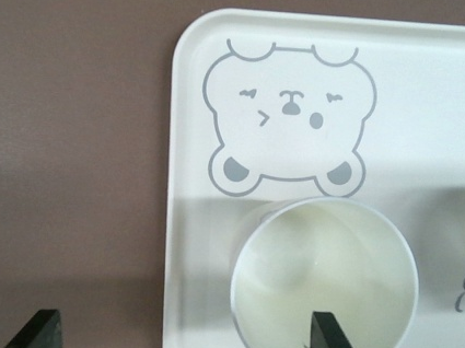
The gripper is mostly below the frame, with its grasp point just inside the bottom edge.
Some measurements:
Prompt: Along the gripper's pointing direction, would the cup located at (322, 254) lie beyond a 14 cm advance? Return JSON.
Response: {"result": false}

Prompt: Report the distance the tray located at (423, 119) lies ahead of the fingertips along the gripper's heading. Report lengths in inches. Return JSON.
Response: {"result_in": 3.9}

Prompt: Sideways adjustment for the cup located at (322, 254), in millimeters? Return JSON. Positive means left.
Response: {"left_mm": -74}

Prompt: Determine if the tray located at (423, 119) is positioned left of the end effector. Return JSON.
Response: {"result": false}

